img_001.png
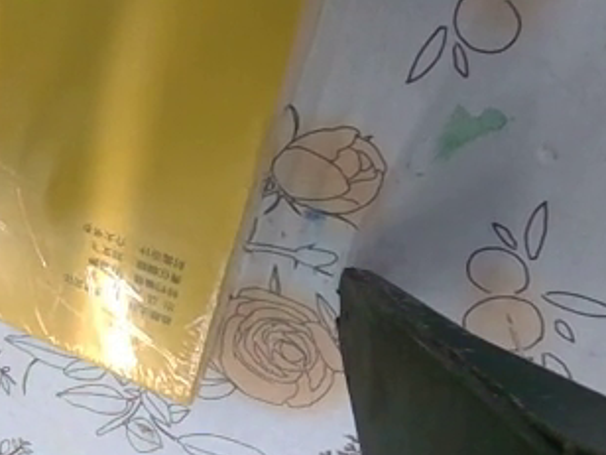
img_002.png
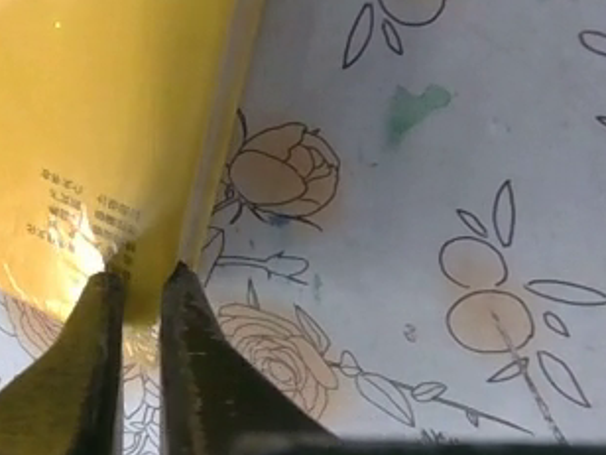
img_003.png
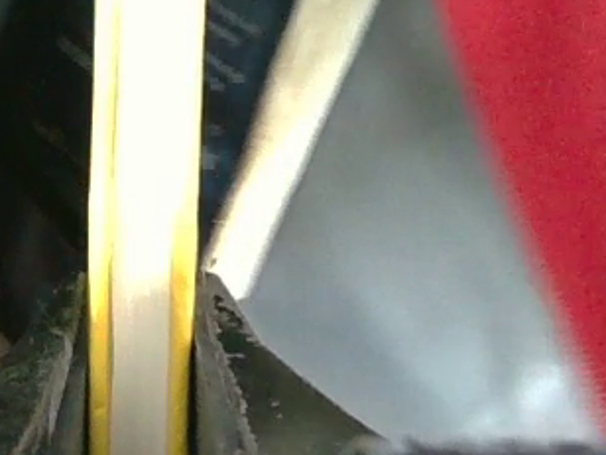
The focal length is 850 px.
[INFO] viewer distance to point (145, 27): 9.9 cm
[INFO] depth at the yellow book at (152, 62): 10.1 cm
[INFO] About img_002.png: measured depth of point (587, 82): 11.8 cm
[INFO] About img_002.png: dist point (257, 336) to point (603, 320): 5.7 cm
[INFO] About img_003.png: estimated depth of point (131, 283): 10.5 cm
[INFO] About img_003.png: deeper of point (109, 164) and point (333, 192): point (333, 192)
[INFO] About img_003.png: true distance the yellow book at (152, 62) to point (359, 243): 21.3 cm
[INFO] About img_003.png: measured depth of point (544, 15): 26.0 cm
